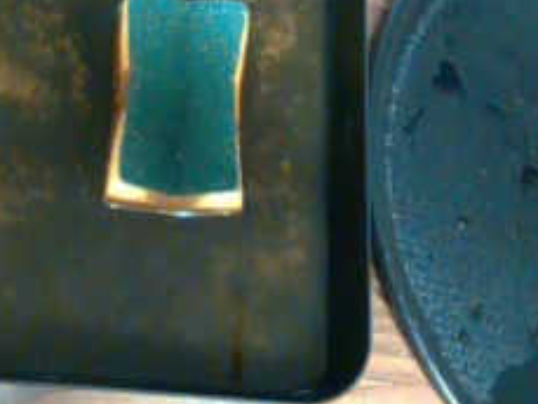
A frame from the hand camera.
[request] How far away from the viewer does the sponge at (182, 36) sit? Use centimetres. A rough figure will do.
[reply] 32
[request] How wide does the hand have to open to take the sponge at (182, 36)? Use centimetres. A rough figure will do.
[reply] 5
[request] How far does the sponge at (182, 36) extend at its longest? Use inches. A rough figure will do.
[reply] 4
